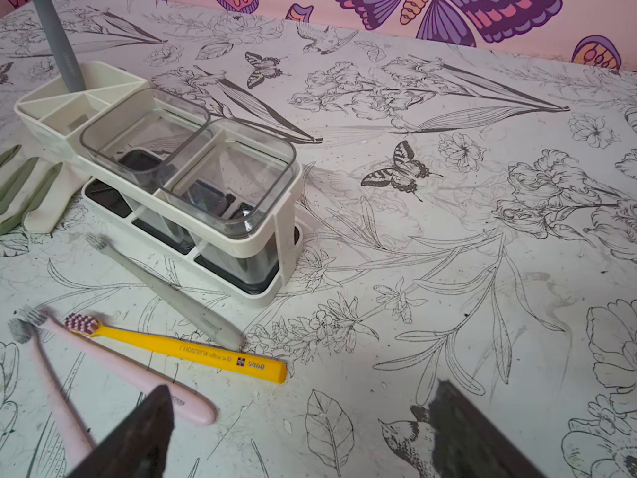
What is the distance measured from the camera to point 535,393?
25.2cm

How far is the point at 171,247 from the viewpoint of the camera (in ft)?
0.940

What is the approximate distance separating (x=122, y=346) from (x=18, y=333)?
77 mm

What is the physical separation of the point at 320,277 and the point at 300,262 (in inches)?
0.93

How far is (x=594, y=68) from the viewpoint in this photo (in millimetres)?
496

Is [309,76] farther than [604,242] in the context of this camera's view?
Yes

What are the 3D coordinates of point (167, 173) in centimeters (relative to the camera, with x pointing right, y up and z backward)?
(-10.7, 4.3, -21.8)

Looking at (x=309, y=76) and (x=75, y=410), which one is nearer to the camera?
(x=75, y=410)

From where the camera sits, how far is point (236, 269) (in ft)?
0.850

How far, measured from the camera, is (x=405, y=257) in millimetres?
309

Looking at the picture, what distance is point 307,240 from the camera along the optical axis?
0.313 meters

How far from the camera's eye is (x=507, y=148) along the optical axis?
0.393 m

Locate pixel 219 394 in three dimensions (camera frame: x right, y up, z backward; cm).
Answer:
(-7.5, -10.8, -24.1)

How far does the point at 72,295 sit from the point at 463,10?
650 millimetres

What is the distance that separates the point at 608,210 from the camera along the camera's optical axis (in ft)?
1.142

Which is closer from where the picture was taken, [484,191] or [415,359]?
[415,359]

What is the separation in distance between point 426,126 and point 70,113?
38.0 cm

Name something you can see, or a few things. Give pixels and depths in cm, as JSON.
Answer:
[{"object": "yellow toothbrush", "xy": [190, 351], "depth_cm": 24.8}, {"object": "pink toothbrush", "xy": [132, 370], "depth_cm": 24.2}, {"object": "toothbrush holder", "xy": [285, 257], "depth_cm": 25.8}, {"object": "table", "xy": [495, 287], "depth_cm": 29.6}, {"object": "grey toothbrush", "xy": [53, 26], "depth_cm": 22.2}]
